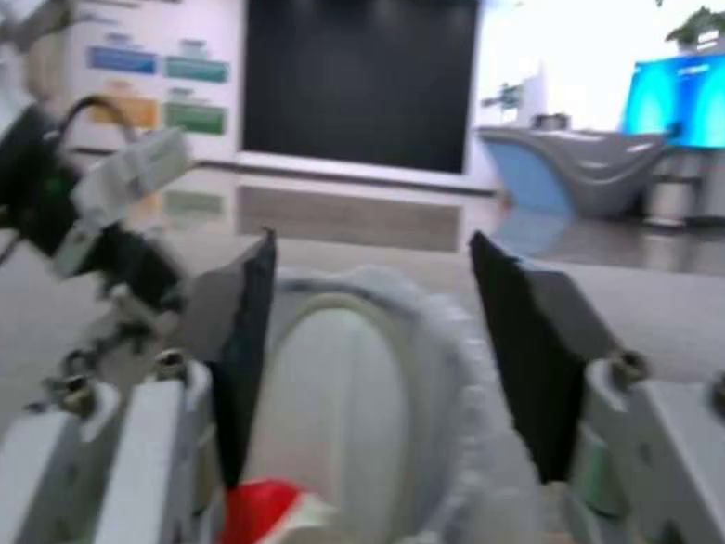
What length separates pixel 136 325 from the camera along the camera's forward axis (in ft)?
0.881

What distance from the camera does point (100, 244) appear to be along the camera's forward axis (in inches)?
10.45

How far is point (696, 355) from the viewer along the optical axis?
144.5cm

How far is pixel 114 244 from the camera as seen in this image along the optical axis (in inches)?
10.40
